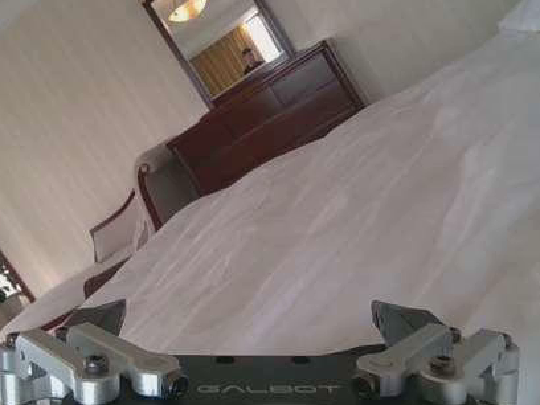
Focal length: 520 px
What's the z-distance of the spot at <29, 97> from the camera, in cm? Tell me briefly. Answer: The distance between the lens and the spot at <29, 97> is 386.3 centimeters.
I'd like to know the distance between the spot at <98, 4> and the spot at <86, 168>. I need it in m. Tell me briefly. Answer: From the spot at <98, 4> to the spot at <86, 168> it is 1.237 meters.
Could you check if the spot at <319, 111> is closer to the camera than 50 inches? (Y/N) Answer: N
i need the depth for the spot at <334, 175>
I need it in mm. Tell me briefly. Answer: The estimated depth of the spot at <334, 175> from the camera is 962 millimeters.
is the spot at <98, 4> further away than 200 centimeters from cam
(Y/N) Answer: Y
